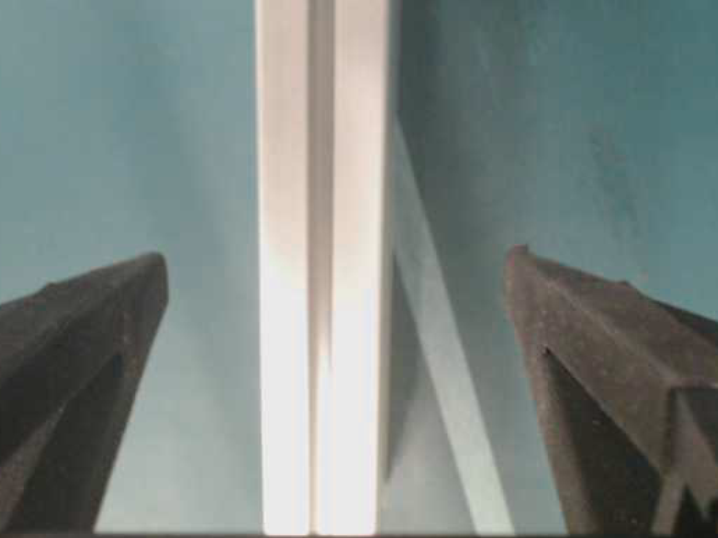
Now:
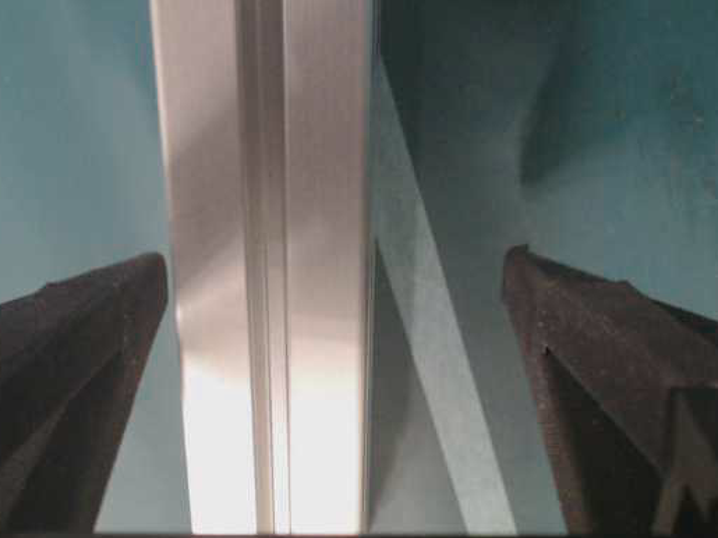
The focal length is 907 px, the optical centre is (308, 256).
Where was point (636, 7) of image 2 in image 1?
[567, 89]
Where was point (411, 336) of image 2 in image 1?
[421, 329]
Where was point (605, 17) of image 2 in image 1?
[547, 96]
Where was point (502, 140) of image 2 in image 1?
[481, 182]
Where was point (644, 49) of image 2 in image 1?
[575, 117]
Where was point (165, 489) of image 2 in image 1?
[236, 456]
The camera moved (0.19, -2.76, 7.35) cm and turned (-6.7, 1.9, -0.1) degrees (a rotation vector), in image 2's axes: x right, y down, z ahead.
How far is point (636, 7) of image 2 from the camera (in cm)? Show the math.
Same point in image 1: (567, 89)
Lens distortion: small
Corrected for the turn = (567, 89) rotated by (6.7, -1.9, 0.1) degrees = (542, -21)
Parallax in x = 542 - 636 = -94 px
Pixels from centre = 542 - 308 = 234 px
Depth = (focal length * move right - pixels from centre * move ahead) / parallax = (907 * 0.19 - 234 * 7.35) / (-94) = (172.33 - 1719.9) / (-94) = -1547.57 / (-94) = 16.5 cm
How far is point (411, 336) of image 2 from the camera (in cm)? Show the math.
Same point in image 1: (421, 329)
Lens distortion: small
Corrected for the turn = (421, 329) rotated by (6.7, -1.9, 0.1) degrees = (390, 223)
Parallax in y = 223 - 336 = -113 px
Pixels from centre = 223 - 256 = -33 px
Depth = (focal length * move down - pixels from centre * move ahead) / parallax = (907 * (-2.76) - (-33) * 7.35) / (-113) = (-2503.32 - (-242.55)) / (-113) = -2260.77 / (-113) = 20.0 cm
